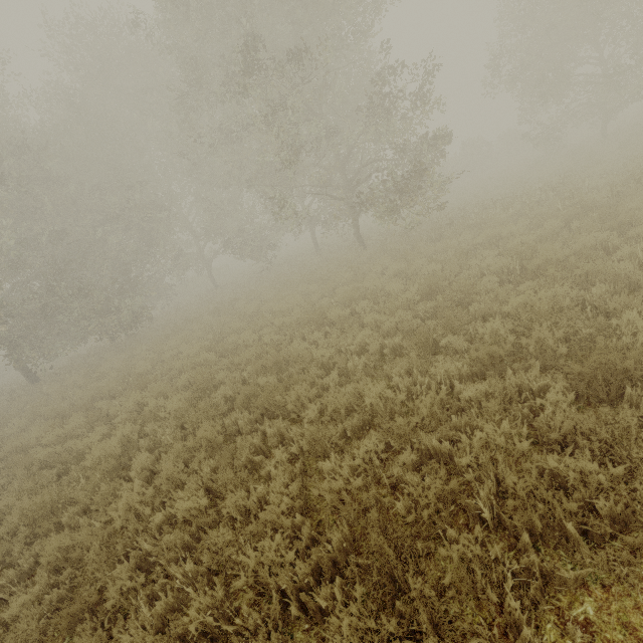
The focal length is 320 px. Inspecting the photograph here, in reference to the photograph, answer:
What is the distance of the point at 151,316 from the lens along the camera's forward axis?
20.9 metres

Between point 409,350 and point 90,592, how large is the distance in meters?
5.55

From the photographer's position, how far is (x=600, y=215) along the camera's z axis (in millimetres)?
7691

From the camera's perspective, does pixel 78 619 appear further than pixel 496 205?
No

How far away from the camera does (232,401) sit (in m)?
7.24

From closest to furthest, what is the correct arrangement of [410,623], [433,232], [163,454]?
[410,623] → [163,454] → [433,232]

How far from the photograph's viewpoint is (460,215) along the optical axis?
14.0 m

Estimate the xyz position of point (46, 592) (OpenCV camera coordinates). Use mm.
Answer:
(-3522, 3471, 4121)

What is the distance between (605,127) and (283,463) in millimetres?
25659

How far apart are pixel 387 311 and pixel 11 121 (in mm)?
21254

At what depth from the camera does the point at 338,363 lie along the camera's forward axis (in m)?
6.64

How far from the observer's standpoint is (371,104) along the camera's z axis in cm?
1202

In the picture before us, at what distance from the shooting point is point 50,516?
5.41 m

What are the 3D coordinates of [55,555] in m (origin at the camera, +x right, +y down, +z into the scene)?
(-3.59, 3.15, 4.34)

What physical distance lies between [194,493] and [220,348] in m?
5.91

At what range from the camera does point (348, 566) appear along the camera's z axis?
3.17 m

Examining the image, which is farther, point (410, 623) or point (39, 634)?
point (39, 634)

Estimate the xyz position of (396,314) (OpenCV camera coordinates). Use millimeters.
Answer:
(1701, -148, 7305)

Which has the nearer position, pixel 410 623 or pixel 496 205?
pixel 410 623

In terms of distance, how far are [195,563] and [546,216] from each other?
12239mm

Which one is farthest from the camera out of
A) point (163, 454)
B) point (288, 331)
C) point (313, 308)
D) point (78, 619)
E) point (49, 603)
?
point (313, 308)

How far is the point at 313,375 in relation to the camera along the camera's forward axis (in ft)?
21.1

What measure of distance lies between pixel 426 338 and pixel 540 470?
303cm
